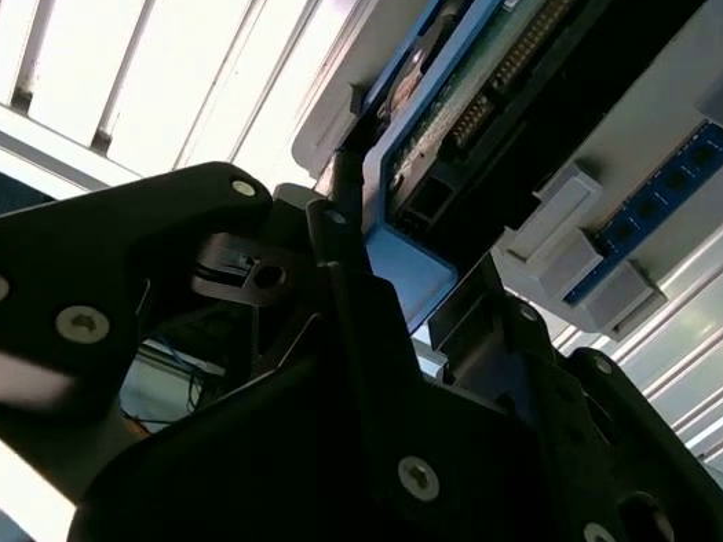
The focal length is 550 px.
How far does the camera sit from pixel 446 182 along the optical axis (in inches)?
4.39

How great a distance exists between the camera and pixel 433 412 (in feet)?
0.26

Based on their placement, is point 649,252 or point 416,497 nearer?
point 416,497

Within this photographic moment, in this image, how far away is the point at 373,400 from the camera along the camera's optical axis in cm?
7.4

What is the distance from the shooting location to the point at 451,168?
0.362ft

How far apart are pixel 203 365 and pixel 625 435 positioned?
1097 millimetres

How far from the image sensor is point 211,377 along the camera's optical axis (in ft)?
3.85

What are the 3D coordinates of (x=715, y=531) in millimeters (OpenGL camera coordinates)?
(57, -42, -88)

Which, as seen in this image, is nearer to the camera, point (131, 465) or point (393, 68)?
point (131, 465)

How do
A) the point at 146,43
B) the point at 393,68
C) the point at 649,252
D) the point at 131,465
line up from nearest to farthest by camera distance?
1. the point at 131,465
2. the point at 393,68
3. the point at 146,43
4. the point at 649,252

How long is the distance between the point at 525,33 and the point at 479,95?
0.044 feet

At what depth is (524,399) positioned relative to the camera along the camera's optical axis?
95 mm

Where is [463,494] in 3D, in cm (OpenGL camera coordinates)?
(1.3, -3.0, -7.3)

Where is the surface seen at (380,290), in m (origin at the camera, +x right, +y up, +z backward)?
(0.003, -0.003, -0.096)

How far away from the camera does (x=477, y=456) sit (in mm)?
81

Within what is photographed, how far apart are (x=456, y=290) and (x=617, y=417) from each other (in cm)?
4.6

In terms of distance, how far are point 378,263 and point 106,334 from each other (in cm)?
6.5

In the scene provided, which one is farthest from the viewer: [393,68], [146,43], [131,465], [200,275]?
[146,43]

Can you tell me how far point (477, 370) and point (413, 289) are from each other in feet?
0.07

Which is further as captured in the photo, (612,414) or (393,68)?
(393,68)

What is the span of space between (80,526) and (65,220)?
0.05 meters

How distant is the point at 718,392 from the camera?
351mm

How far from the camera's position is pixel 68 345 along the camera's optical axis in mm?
67
